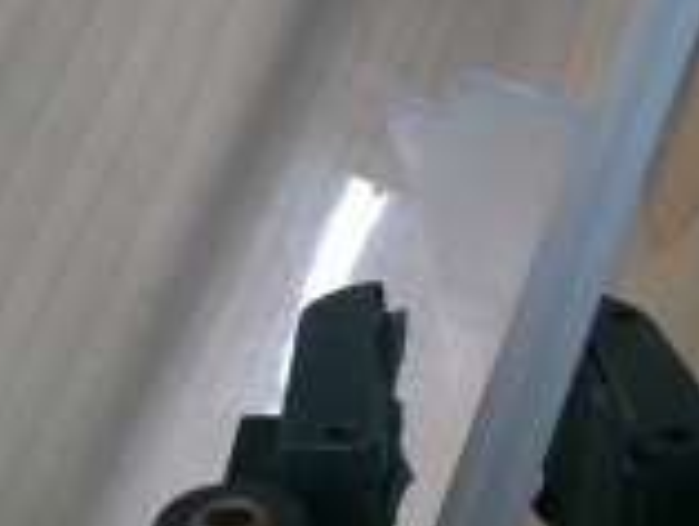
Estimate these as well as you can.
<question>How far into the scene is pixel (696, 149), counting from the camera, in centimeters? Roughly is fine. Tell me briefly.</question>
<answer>I'd estimate 17 cm.</answer>
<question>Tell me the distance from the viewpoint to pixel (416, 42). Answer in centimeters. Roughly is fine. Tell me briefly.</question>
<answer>Estimated at 19 cm.</answer>
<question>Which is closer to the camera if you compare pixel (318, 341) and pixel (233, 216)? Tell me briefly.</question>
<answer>Pixel (318, 341) is closer.</answer>
